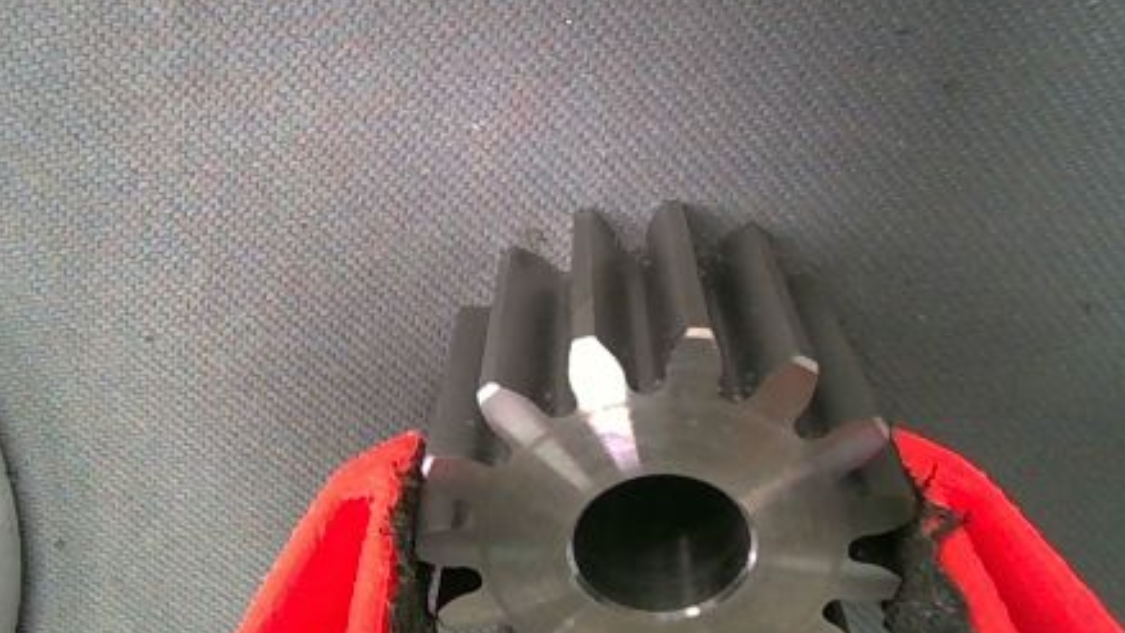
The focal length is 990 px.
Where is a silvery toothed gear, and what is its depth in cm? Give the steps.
Position in the image: (659, 462)
Endpoints: (428, 435), (910, 487)
Size in the image = √((910 - 428)² + (487 - 435)²) = 485 px
True size ≈ 3.9 cm
Distance from the camera = focal length × true size / size in the image = 990 × 3.9 / 485 = 8.0 cm
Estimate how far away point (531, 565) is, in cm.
8.1
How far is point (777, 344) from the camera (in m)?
0.076
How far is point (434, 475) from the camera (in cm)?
7.9
